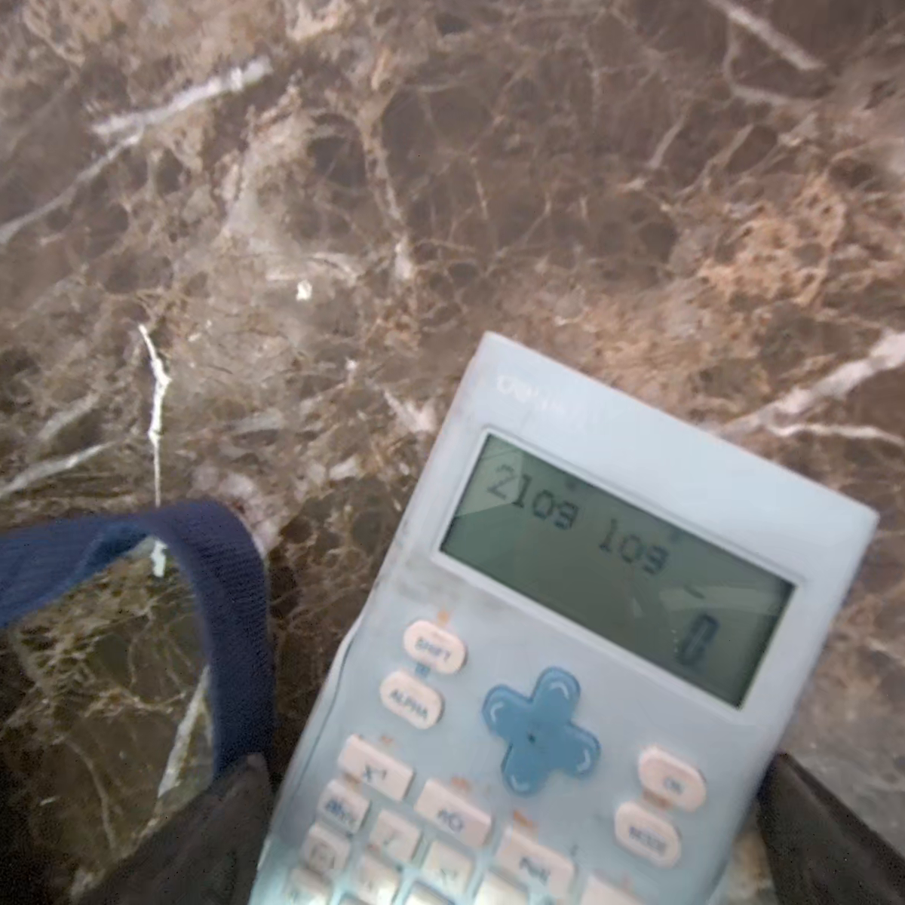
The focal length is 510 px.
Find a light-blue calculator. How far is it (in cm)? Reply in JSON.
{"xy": [577, 658], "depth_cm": 8.8}
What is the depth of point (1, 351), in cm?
12.5
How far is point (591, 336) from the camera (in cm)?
10.9
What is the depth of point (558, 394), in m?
0.093
